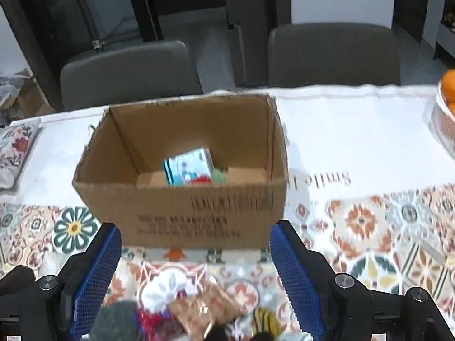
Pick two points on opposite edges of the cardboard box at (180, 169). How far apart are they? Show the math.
True size: about 19.7 cm
Opposite edges: (180, 100), (180, 246)
Size in pixels = 246 - 100 = 146 px
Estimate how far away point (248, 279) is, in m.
0.33
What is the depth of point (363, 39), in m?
0.57
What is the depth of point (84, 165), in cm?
32.3
